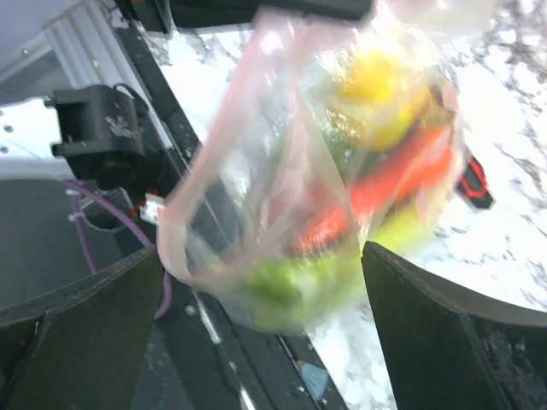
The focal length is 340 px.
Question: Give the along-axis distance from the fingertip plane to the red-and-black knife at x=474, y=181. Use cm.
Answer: 17.0 cm from the fingertips.

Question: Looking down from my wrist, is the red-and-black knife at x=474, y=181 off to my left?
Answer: No.

